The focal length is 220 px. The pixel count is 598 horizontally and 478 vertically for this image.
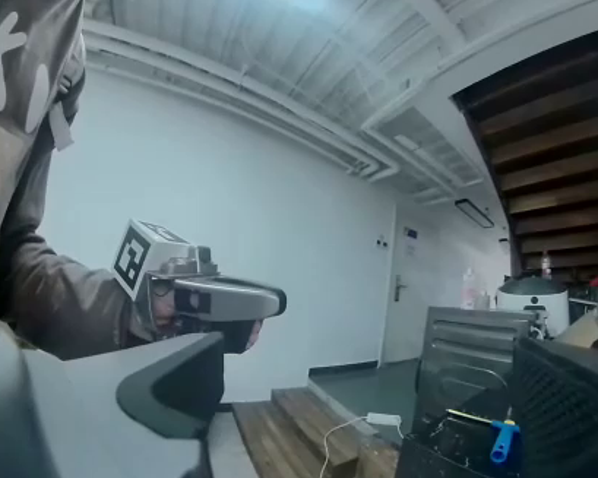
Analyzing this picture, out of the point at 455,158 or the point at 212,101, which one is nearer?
the point at 212,101

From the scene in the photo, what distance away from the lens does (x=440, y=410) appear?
75.7cm

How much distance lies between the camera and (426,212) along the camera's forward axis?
310.6 cm

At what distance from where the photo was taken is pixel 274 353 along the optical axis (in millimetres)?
1840

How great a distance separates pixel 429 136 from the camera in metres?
1.947

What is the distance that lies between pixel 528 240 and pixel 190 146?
135.34 inches

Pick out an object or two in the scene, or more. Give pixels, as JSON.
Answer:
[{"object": "squeegee", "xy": [503, 440]}, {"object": "black table", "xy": [451, 475]}]

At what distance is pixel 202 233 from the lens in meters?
1.726

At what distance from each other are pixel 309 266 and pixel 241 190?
91.7 centimetres

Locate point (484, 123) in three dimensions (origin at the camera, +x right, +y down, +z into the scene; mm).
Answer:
(1494, -988, 1265)

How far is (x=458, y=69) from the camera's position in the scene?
0.977 metres

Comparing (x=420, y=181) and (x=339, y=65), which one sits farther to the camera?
(x=420, y=181)

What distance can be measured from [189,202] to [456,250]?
4.233 meters

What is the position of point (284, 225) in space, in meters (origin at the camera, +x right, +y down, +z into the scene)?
(-0.135, -0.119, 2.037)

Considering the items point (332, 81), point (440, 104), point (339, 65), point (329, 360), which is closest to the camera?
point (440, 104)

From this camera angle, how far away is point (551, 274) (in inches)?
54.78

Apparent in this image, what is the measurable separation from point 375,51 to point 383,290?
96.86 inches

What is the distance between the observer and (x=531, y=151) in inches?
40.95
